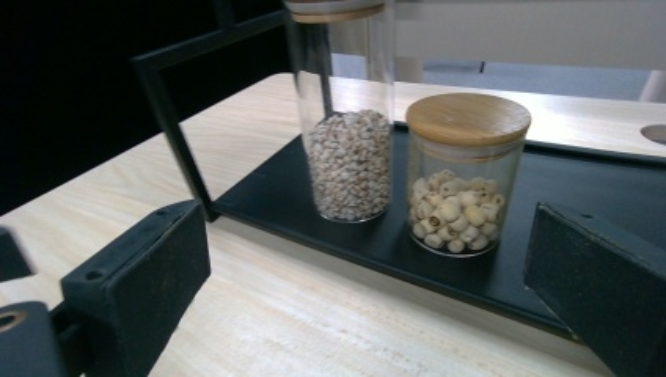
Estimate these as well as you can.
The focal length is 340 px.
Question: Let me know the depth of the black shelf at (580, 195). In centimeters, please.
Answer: About 29 centimeters

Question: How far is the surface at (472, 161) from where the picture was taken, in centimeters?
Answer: About 21 centimeters

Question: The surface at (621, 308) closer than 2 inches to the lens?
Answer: No

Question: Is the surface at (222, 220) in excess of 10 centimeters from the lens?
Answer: Yes

